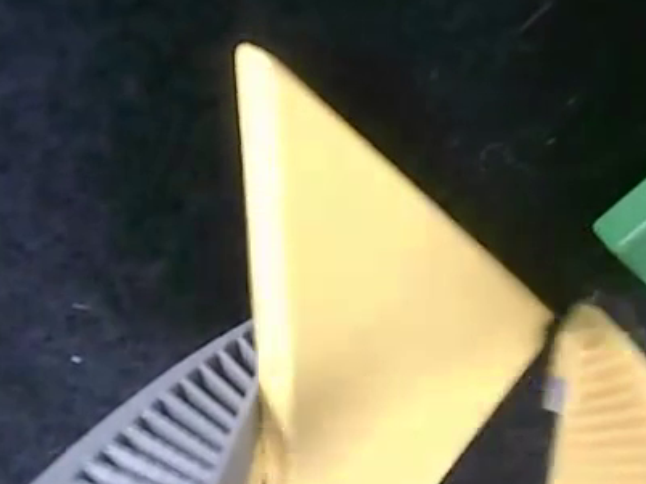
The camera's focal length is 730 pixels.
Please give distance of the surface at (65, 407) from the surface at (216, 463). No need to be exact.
6 cm
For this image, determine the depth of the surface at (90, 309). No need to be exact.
13 cm from the camera.
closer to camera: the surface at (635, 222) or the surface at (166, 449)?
The surface at (166, 449) is closer.
